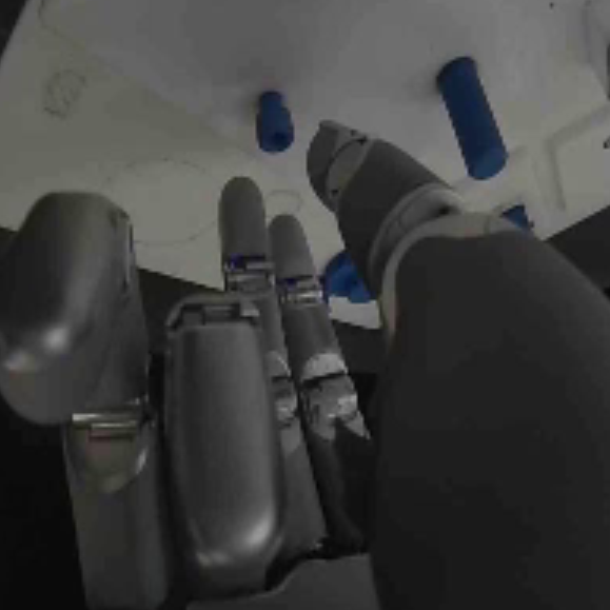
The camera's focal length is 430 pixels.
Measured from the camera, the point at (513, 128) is 7.9 inches away.
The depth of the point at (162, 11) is 4.3 inches.
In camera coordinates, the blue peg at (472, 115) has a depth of 5.4 inches.
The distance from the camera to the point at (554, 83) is 6.9 inches.
